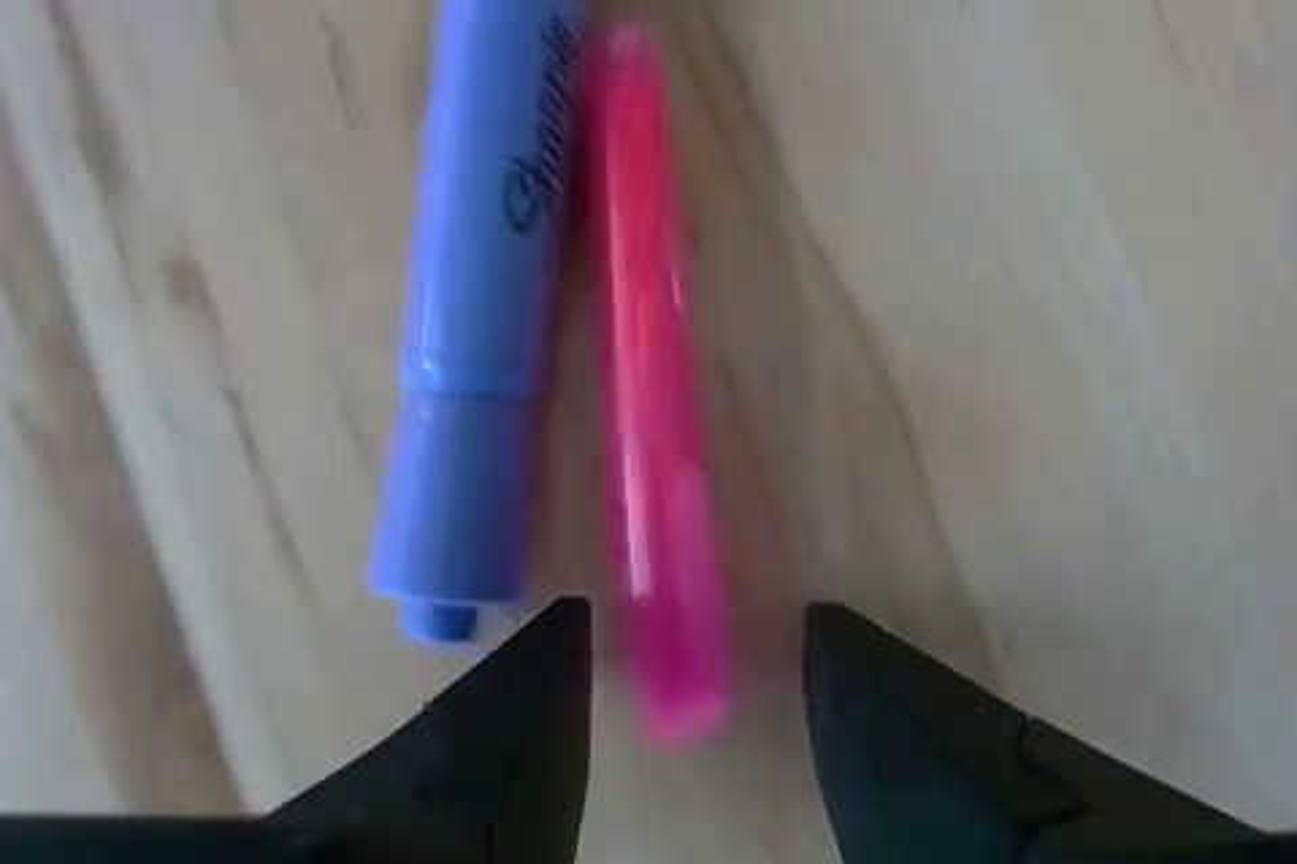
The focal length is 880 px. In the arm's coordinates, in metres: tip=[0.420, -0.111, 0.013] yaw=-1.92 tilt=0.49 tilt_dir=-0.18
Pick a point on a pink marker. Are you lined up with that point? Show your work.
Pink marker: at (672, 637)
Where the gripper would land: (715, 649)
Error right in the image ~ -0.005 m
Error up in the image ~ 0.002 m
Image right, in the arm's axes = (cos(yaw), sin(yaw)) = (cos(-1.92), sin(-1.92)) = (-0.342, -0.940)
Image up, in the arm's axes = (-sin(yaw), cos(yaw)) = (0.940, -0.342)
Move = error right * image right + error up * image up = -0.005 * (-0.342, -0.940) + 0.002 * (0.940, -0.342) = (0.004, 0.004) m
New position = tip + move = (0.420, -0.111) + (0.004, 0.004) = (0.424, -0.107) m
Distance to move = sqrt(0.004**2 + 0.004**2) = 0.006 m
Lined up (within 0.02 m)? 0.006 < 0.02, so yes
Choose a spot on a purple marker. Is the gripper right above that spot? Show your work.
Purple marker: at (450, 532)
Where the gripper would land: (715, 649)
Error right in the image ~ -0.029 m
Error up in the image ~ 0.014 m
Image right, in the arm's axes = (cos(yaw), sin(yaw)) = (cos(-1.92), sin(-1.92)) = (-0.342, -0.940)
Image up, in the arm's axes = (-sin(yaw), cos(yaw)) = (0.940, -0.342)
Move = error right * image right + error up * image up = -0.029 * (-0.342, -0.940) + 0.014 * (0.940, -0.342) = (0.023, 0.022) m
New position = tip + move = (0.420, -0.111) + (0.023, 0.022) = (0.443, -0.089) m
Distance to move = sqrt(0.023**2 + 0.022**2) = 0.032 m
Lined up (within 0.02 m)? 0.032 >= 0.02, so no
